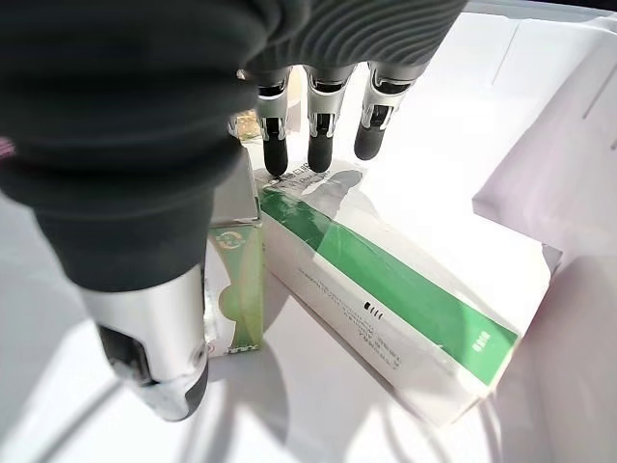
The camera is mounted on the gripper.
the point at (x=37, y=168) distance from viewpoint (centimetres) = 4.2
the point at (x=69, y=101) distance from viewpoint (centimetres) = 3.6
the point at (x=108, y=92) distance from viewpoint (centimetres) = 3.7
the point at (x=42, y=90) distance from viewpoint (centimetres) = 3.6
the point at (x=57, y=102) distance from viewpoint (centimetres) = 3.6
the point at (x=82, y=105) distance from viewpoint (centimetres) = 3.7
